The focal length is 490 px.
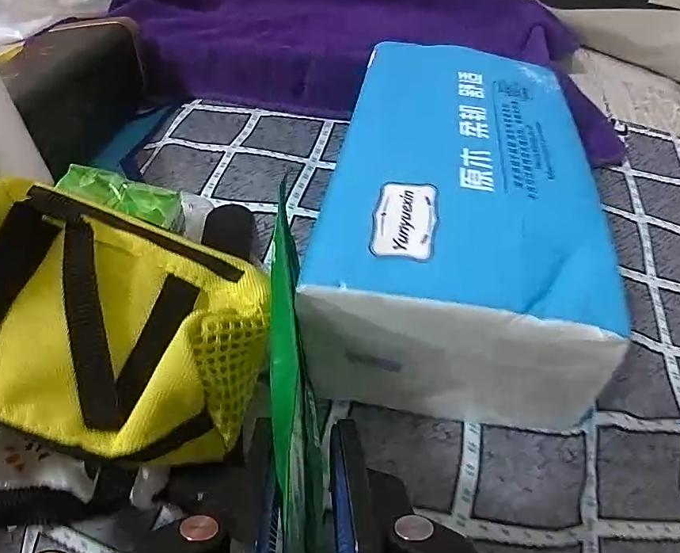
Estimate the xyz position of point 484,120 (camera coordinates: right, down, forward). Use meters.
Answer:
(0.050, -0.053, 0.156)

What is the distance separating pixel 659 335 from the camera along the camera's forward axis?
6.56 inches

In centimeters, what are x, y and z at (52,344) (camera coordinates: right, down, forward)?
(-7.6, 1.7, 11.2)

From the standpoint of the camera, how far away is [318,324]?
0.123 m

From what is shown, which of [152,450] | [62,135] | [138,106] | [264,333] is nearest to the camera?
[152,450]

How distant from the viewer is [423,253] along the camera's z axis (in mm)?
118

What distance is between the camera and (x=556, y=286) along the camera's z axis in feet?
0.371

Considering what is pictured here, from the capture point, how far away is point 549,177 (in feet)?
0.450

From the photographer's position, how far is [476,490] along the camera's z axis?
0.431ft

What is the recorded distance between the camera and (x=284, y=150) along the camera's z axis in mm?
246

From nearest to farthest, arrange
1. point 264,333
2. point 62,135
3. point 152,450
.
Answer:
point 152,450
point 264,333
point 62,135

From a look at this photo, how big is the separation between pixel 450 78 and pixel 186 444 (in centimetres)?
16.1

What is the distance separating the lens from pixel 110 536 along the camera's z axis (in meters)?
0.121

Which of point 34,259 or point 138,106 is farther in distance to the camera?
point 138,106

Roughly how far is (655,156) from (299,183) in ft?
0.690

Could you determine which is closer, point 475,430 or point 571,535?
point 571,535

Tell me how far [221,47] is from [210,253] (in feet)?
0.563

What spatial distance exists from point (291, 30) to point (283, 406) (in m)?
0.333

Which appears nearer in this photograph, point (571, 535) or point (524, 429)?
point (571, 535)

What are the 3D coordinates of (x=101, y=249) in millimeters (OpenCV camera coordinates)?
(-67, -8, 126)

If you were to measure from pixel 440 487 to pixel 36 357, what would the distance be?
12.0 centimetres

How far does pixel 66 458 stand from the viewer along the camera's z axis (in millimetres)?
122

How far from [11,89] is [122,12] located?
19.3 centimetres
